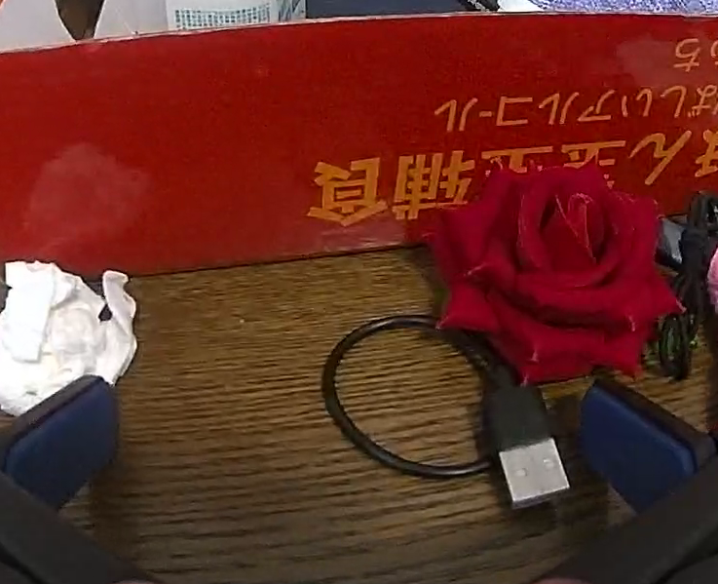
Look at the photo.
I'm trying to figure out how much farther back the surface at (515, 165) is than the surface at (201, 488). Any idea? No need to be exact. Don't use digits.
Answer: Four centimetres.
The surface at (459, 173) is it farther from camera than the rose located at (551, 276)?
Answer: Yes.
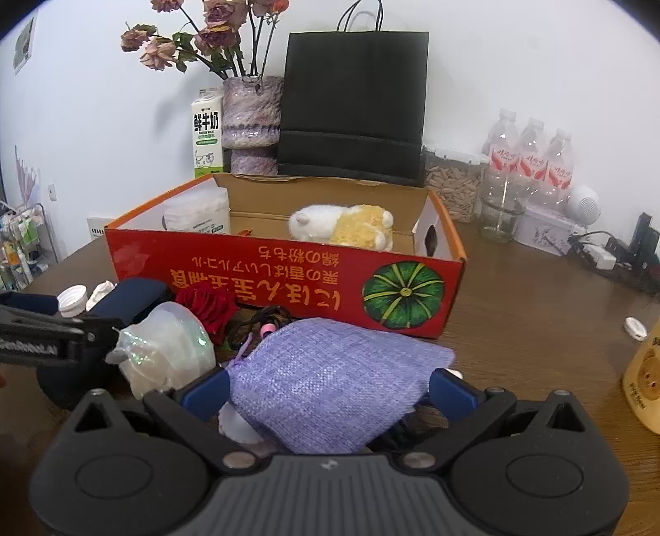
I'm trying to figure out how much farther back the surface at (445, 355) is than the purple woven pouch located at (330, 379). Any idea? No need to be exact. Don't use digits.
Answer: Four centimetres.
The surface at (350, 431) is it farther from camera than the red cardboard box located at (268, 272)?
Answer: No.
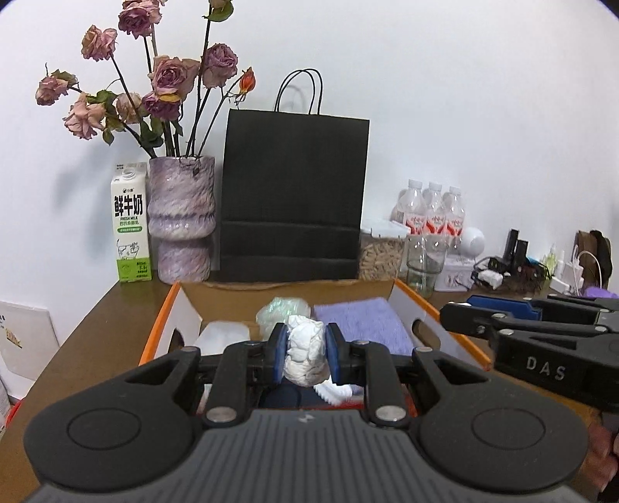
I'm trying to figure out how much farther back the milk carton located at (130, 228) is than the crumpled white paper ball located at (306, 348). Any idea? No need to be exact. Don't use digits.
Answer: Thirty-four centimetres.
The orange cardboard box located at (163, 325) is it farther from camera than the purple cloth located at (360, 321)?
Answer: No.
